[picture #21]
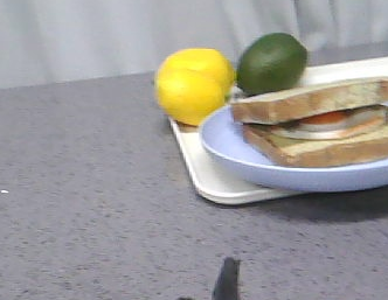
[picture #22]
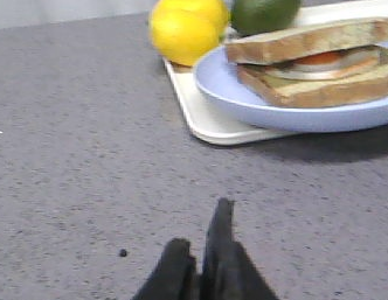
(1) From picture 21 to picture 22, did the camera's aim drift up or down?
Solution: down
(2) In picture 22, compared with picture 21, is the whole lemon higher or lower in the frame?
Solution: higher
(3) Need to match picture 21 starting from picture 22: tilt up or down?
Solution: up
